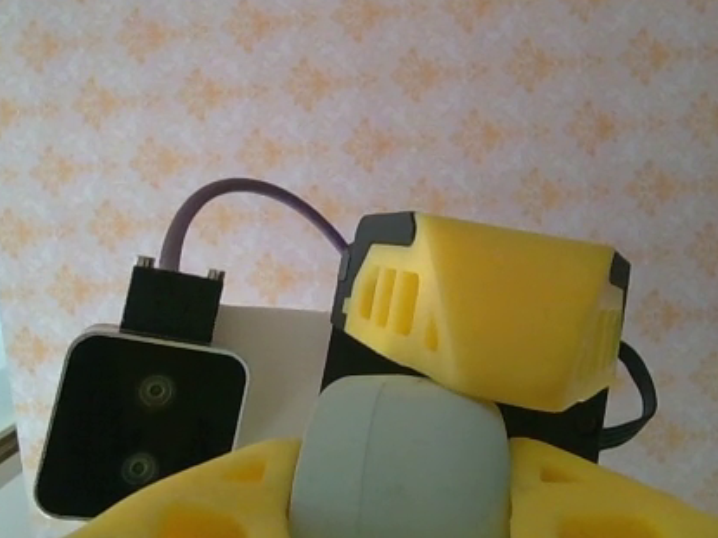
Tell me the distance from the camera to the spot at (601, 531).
Approximately 6.9 centimetres.
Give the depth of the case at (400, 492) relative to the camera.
I'd say 7.5 centimetres.
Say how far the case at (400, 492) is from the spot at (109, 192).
Around 79.5 centimetres.
